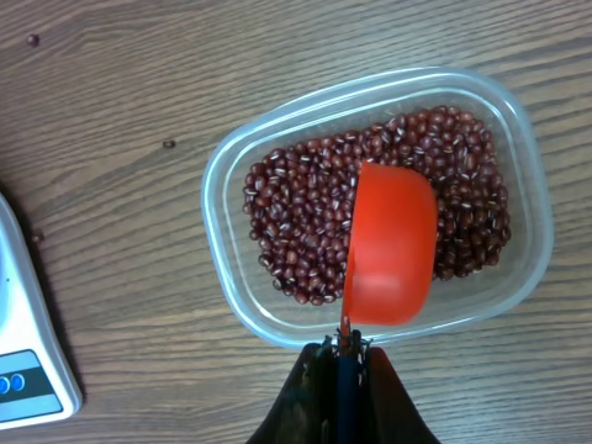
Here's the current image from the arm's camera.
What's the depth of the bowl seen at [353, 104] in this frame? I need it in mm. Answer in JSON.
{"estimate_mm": 185}
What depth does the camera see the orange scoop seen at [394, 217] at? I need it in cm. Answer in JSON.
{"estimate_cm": 13.4}
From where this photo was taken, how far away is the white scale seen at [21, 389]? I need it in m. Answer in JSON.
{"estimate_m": 0.300}
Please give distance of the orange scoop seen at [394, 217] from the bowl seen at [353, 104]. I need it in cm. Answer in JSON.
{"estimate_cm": 7.5}
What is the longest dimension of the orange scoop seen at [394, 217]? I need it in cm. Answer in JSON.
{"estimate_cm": 5.6}
